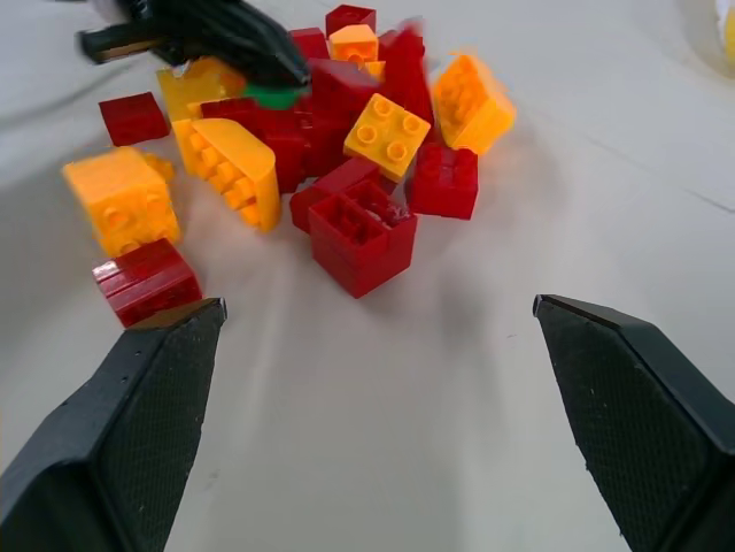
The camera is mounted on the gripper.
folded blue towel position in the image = can't see any folded blue towel
green block pixel = (276,94)
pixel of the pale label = no pale label in this image
